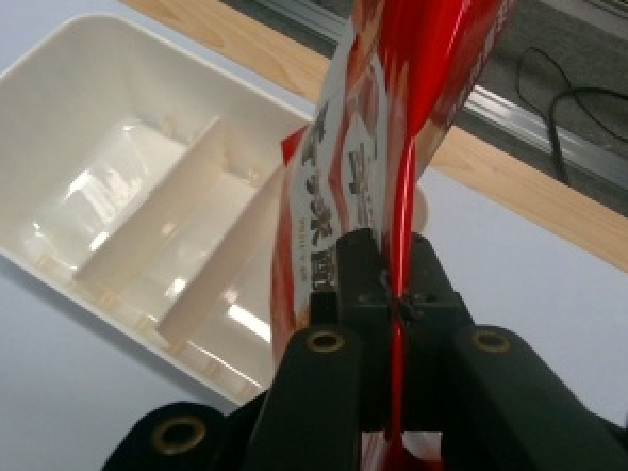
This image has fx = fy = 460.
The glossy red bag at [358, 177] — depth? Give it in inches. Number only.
4.5

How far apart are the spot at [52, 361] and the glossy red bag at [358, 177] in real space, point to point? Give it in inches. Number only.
10.3

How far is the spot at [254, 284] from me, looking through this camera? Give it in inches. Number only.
12.4

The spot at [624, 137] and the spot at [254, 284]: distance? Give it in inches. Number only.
55.3

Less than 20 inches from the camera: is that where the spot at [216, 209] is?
Yes

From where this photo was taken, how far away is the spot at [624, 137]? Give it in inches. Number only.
51.2

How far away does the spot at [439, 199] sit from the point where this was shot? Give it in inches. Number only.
13.9

